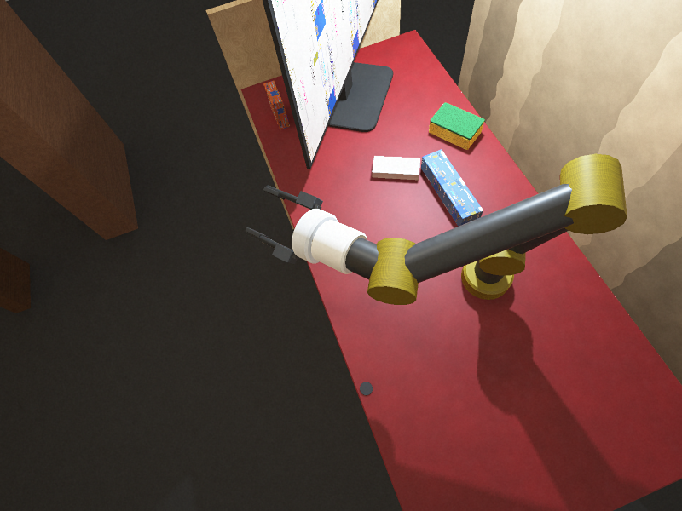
<question>How far back from the lens is the box at [451, 188] (mm)? Number only.</question>
<answer>845</answer>
<question>Along the viewing direction, how far away is the sponge at [456, 125] (mm)? Number only.</question>
<answer>917</answer>
<question>Estimate the camera's range to the monitor at [325, 66]. (Unit: mm) Number only.</question>
<answer>795</answer>
